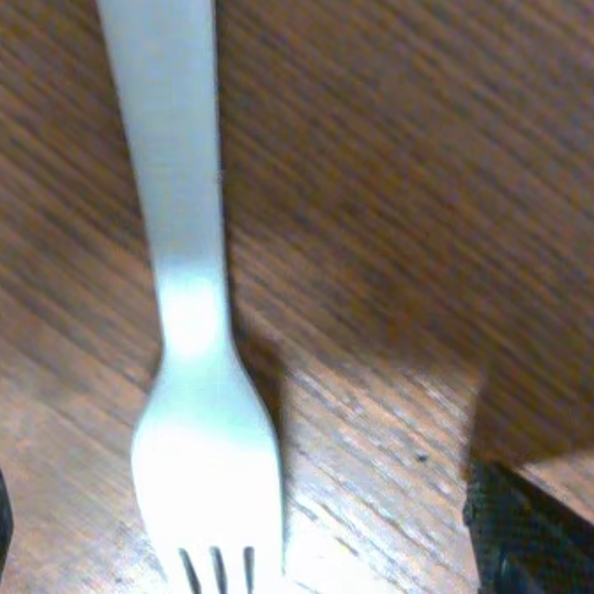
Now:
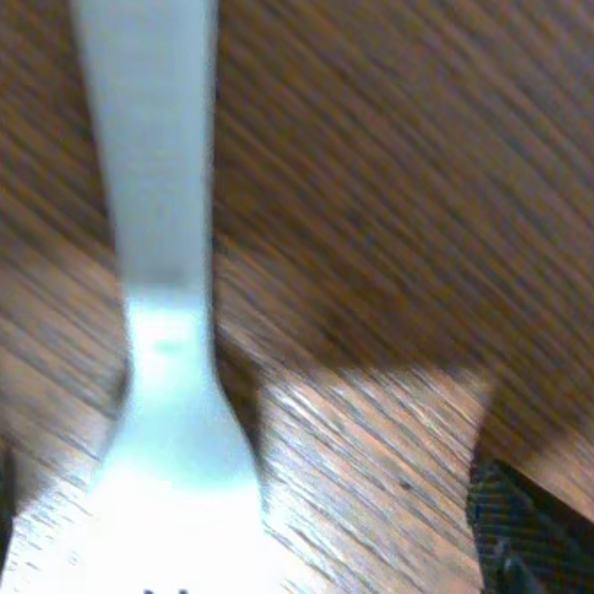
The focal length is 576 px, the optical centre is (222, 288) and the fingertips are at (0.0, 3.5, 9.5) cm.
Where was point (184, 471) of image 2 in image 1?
[210, 437]
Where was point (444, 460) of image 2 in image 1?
[455, 433]
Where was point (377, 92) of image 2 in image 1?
[358, 99]
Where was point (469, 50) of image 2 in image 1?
[437, 57]
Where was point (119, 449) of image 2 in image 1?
[150, 420]
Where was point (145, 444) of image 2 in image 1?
[173, 414]
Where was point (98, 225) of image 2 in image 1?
[136, 227]
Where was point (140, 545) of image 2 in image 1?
[172, 506]
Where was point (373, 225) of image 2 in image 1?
[367, 213]
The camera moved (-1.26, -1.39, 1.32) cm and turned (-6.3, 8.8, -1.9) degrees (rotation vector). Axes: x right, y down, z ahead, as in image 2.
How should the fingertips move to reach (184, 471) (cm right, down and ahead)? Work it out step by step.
Same point in image 1: (210, 437)
Lens distortion: small
Without the rotation = (210, 437) rotated by (6.3, -8.8, 1.9) degrees = (118, 371)
Shift in y = 371 - 471 = -100 px
Pixels from centre = 371 - 288 = 83 px
Depth = (focal length * move down - pixels from centre * move ahead) / shift = (576 * (-1.39) - 83 * 1.32) / (-100) = (-800.64 - 109.56) / (-100) = -910.2 / (-100) = 9.1 cm
Right of the camera = (x - centre x) * depth / focal length = (184 - 222) * 9.1 / 576 = -0.6 cm
Down from the camera = (y - centre y) * depth / focal length = (471 - 288) * 9.1 / 576 = 2.9 cm
From the fingertips = (right, down, depth) - fingertips = (-0.6, 2.9, 9.1) - (0.0, 3.5, 9.5) = (-0.6, -0.6, -0.4) cm
Would closing now pinch that exact spot? yes
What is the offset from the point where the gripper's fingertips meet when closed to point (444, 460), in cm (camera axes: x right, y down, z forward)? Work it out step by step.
Same point in image 1: (455, 433)
Lens distortion: small
Without the rotation = (455, 433) rotated by (6.3, -8.8, 1.9) degrees = (350, 368)
Shift in x = 350 - 444 = -94 px
Pixels from centre = 350 - 222 = 128 px
Depth = (focal length * move right - pixels from centre * move ahead) / shift = (576 * (-1.26) - 128 * 1.32) / (-94) = (-725.76 - 168.96) / (-94) = -894.72 / (-94) = 9.5 cm
Right of the camera = (x - centre x) * depth / focal length = (444 - 222) * 9.5 / 576 = 3.7 cm
Down from the camera = (y - centre y) * depth / focal length = (460 - 288) * 9.5 / 576 = 2.8 cm
From the fingertips = (right, down, depth) - fingertips = (3.7, 2.8, 9.5) - (0.0, 3.5, 9.5) = (3.7, -0.7, 0.0) cm
Would closing now pinch that exact spot? maybe
